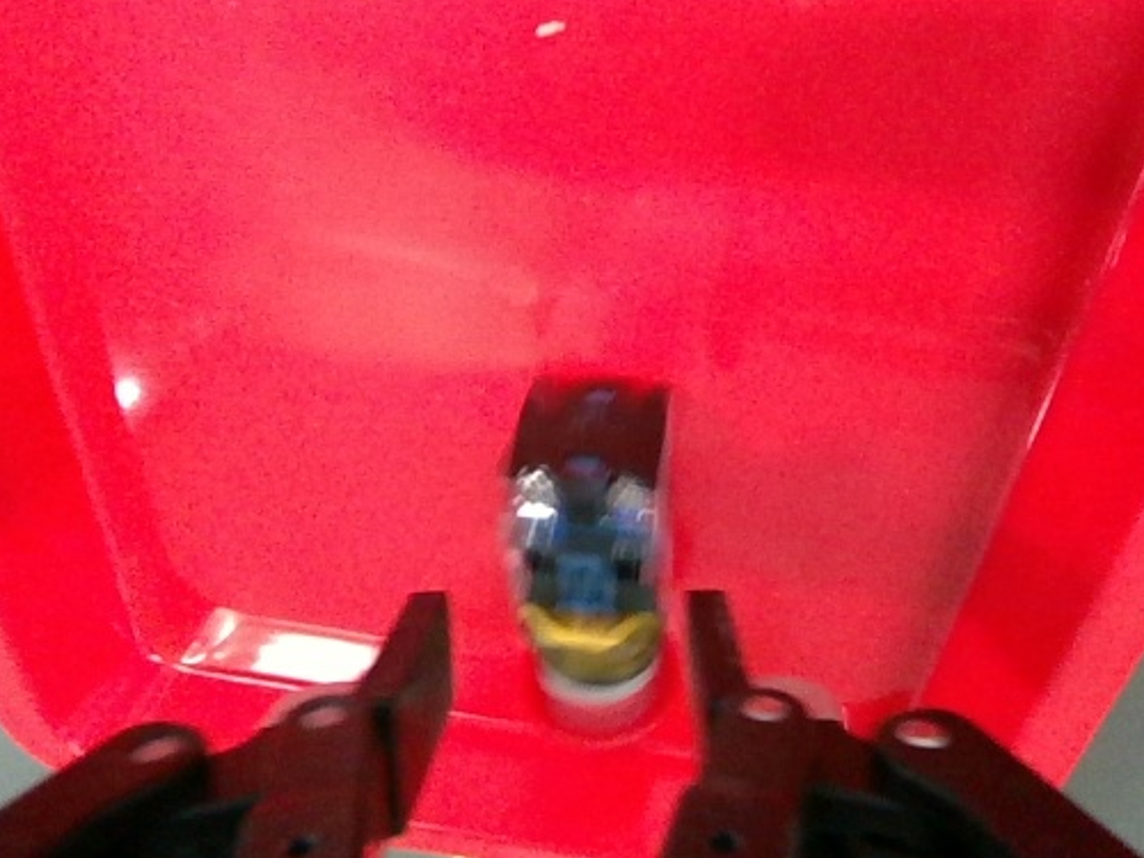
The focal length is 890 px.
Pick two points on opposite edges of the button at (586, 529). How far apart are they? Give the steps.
Actual size ≈ 7.5 cm
Edge pixels: (586, 380), (586, 726)
Apparent size = 726 − 380 = 346 px
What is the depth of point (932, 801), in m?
0.098
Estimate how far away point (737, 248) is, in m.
0.165
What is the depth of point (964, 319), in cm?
16.7
